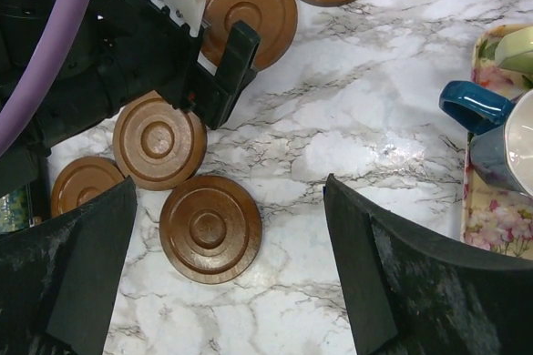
How should I move, left or right, to get my gripper in line with the floral tray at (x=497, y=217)? Use a full sentence.
With respect to the fingers, the floral tray is located on the right.

Give the along-axis distance from the fingertip plane to the floral tray. (in inches) Use a full sentence.
Measured along the approach axis, the fingertips are short of the floral tray by 2.5 inches.

